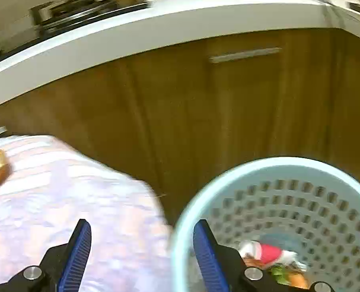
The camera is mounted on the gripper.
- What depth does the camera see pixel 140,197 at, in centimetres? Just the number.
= 23.9
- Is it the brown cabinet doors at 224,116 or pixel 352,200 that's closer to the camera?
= pixel 352,200
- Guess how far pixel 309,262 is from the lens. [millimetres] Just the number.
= 354
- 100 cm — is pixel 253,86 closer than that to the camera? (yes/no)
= Yes.
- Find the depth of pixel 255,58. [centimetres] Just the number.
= 41.3
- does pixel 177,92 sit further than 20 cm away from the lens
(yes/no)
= Yes.
